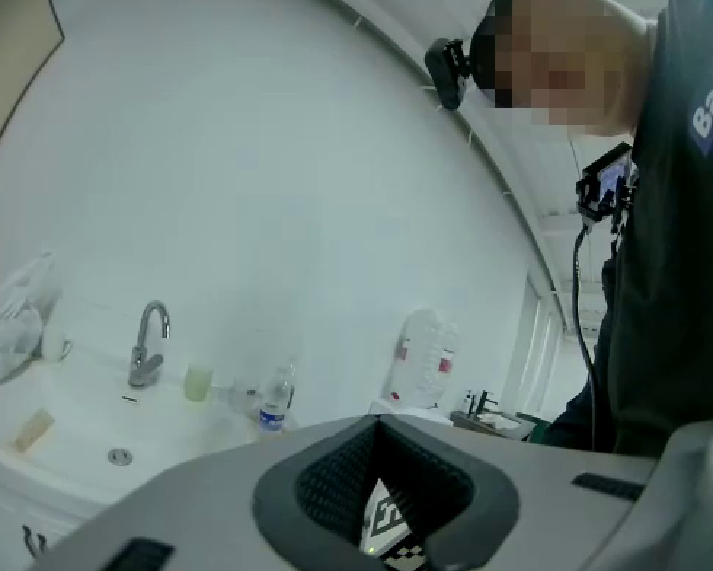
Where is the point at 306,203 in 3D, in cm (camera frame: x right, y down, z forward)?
(-19.0, -31.1, 81.1)

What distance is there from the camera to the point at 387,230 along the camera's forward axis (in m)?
1.018

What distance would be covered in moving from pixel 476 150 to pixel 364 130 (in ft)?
3.882

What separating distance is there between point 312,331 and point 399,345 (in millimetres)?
467

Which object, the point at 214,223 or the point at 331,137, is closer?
the point at 214,223

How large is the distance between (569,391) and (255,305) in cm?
517.9

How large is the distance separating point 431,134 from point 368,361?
1398mm

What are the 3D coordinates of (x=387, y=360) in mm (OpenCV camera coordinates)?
(149, 361, 1009)

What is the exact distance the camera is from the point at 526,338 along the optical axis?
2.598 meters

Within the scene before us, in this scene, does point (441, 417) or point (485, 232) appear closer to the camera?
point (441, 417)

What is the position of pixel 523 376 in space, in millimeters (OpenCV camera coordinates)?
(2531, 1346, 2625)

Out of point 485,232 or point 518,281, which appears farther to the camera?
point 518,281

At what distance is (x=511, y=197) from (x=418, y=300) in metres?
1.828

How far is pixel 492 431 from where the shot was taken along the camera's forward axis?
104.1cm

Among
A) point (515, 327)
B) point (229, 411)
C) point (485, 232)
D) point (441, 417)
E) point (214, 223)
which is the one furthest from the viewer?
point (515, 327)

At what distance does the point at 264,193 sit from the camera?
0.727m

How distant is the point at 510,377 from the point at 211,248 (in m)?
3.196

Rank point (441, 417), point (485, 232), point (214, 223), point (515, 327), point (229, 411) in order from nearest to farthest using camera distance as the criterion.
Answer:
1. point (229, 411)
2. point (214, 223)
3. point (441, 417)
4. point (485, 232)
5. point (515, 327)

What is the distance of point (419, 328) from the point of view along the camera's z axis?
0.964 m

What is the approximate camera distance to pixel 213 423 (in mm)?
497

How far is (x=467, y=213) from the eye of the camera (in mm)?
1413

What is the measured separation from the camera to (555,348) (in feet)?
11.011

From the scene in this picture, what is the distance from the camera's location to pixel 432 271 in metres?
1.192
